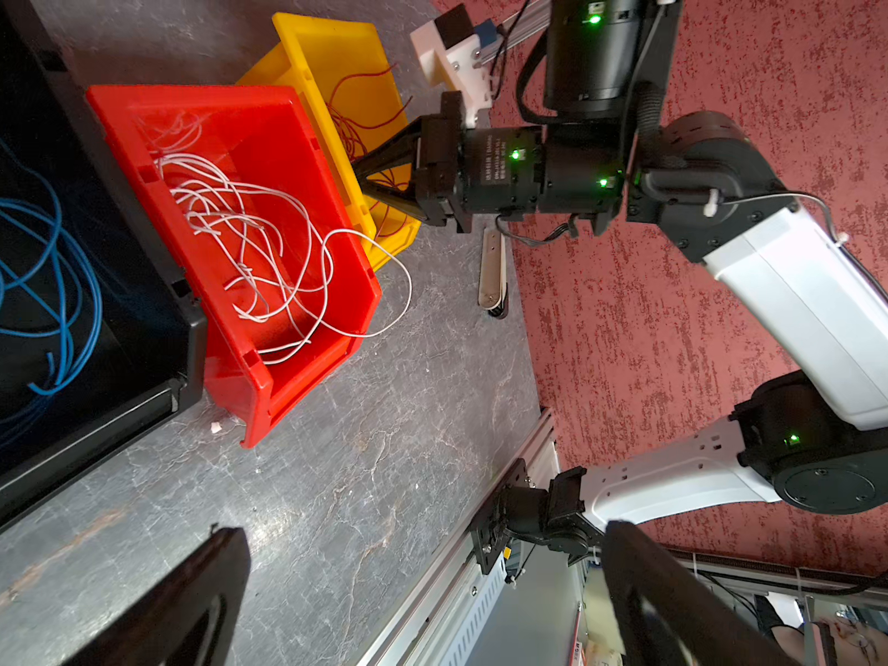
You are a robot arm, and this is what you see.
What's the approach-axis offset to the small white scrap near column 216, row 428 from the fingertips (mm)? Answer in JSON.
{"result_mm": 133}
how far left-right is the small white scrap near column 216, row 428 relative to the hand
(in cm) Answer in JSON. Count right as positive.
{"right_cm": -14.0}
